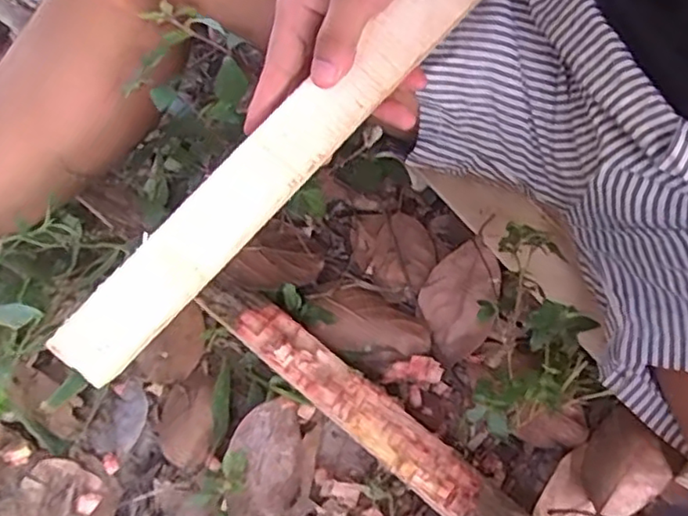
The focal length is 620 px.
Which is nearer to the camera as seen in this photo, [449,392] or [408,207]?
[449,392]

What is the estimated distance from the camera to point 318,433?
0.461 meters

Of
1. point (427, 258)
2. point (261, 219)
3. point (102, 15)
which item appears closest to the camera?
point (261, 219)

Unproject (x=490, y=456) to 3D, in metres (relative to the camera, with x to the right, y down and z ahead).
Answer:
(0.106, 0.140, 0.448)

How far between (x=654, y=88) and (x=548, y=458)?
270 mm

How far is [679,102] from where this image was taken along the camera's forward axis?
0.980ft

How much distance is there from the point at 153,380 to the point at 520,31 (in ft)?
1.174

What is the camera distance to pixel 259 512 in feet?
1.399

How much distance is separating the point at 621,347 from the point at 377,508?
0.654 ft

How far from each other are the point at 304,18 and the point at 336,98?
0.049 m

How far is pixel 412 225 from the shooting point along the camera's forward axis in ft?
1.715

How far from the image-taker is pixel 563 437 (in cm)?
44.2

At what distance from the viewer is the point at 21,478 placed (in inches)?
17.95

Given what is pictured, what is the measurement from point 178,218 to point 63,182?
0.555ft

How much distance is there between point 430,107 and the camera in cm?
41.5

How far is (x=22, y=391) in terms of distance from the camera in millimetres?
463

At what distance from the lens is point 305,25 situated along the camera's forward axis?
0.354 metres

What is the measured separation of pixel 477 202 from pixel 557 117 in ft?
0.393

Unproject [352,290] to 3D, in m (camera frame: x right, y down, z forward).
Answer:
(0.009, 0.024, 0.499)

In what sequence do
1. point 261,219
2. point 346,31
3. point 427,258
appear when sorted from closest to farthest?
point 346,31 < point 261,219 < point 427,258

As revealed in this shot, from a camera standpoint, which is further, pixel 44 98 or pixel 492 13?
pixel 44 98

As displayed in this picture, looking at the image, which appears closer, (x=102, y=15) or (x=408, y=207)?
(x=102, y=15)

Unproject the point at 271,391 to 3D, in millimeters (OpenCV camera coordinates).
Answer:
(-50, 96, 471)
